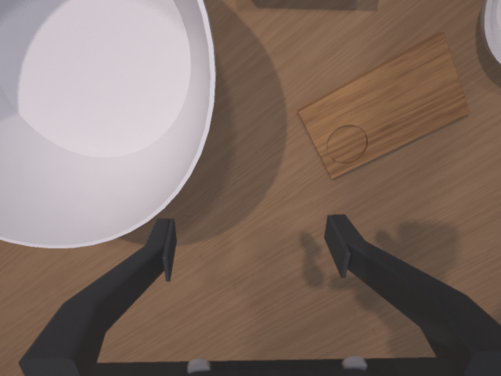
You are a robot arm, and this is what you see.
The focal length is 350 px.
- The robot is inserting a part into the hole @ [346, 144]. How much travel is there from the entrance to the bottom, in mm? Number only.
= 4
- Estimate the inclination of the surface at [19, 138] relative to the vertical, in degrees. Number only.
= 22
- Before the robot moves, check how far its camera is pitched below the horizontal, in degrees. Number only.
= 66
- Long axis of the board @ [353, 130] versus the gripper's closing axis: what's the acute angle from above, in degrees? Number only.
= 29
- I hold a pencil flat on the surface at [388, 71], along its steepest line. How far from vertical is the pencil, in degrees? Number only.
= 90
